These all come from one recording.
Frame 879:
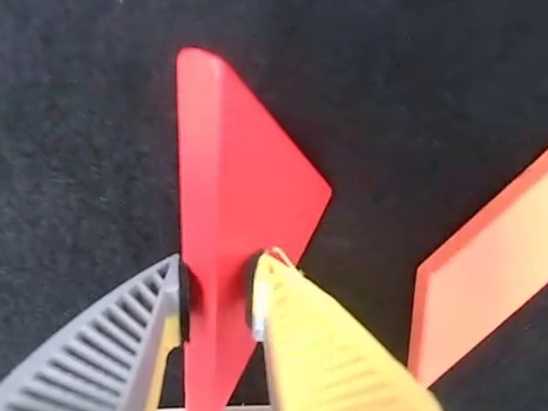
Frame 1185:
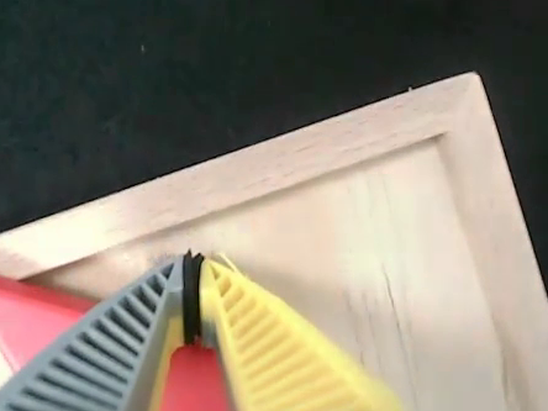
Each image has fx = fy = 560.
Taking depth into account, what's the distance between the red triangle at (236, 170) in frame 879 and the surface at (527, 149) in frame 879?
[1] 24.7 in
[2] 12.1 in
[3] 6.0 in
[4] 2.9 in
[4]
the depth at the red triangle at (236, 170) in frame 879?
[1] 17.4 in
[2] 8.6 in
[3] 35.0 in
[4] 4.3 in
[4]
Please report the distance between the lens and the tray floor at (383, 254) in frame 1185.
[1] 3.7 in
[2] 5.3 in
[2]
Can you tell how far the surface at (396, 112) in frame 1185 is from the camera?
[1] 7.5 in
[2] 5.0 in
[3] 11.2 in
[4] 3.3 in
[2]
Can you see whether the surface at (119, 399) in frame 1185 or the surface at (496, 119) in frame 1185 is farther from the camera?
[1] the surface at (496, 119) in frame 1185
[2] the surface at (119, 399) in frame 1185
[1]
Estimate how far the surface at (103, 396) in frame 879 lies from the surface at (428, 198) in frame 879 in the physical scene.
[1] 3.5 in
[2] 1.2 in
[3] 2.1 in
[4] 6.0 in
[1]
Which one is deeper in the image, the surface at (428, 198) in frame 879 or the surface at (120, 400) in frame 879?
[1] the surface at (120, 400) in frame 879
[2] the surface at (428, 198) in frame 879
[2]
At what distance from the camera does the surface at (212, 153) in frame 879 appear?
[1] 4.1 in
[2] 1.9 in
[1]
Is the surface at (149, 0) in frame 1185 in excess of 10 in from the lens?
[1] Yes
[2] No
[2]
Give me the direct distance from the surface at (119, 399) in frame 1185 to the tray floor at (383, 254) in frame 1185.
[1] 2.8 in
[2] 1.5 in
[1]
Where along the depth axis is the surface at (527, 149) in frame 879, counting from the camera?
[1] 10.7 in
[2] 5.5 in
[2]
